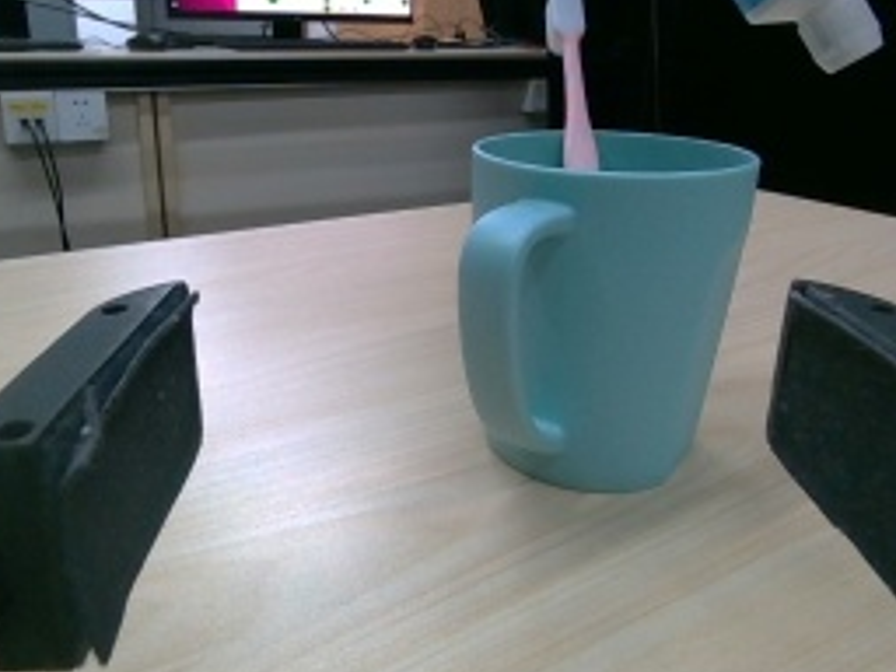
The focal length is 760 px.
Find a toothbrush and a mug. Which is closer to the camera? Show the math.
Toothbrush: at (565, 5), depth ≈ 28.4 cm
Mug: at (603, 250), depth ≈ 20.0 cm
Depths: 20.0 < 28.4
Answer: mug
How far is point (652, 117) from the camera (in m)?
1.49
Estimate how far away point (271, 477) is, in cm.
24.2
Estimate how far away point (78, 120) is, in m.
1.32
